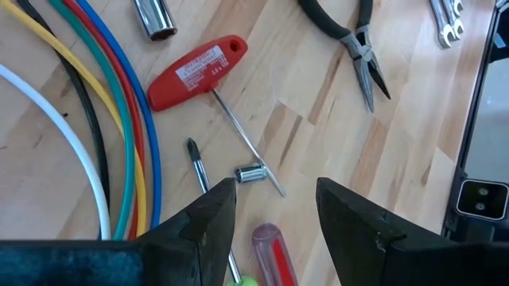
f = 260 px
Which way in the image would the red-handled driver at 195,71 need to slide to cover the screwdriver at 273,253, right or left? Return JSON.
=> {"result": "right"}
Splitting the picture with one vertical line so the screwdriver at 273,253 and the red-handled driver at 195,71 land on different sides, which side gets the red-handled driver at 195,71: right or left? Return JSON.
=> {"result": "left"}
